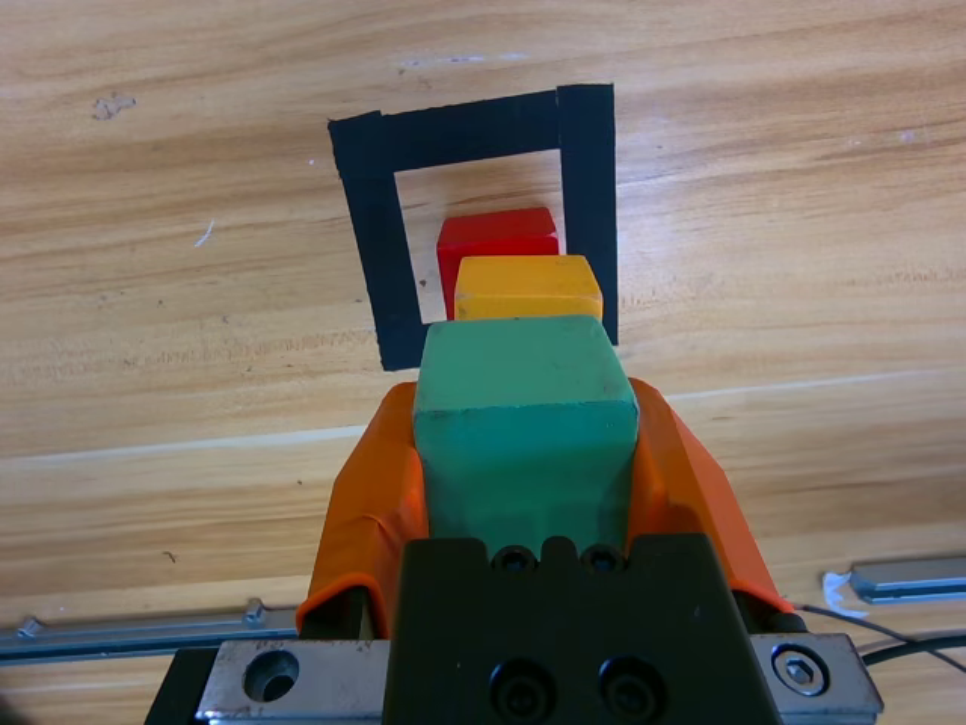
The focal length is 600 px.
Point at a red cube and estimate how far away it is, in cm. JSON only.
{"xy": [521, 230], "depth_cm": 20.3}
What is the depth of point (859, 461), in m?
0.28
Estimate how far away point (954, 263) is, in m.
0.23
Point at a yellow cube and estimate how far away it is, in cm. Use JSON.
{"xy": [548, 286], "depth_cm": 16.1}
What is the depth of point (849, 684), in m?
0.07
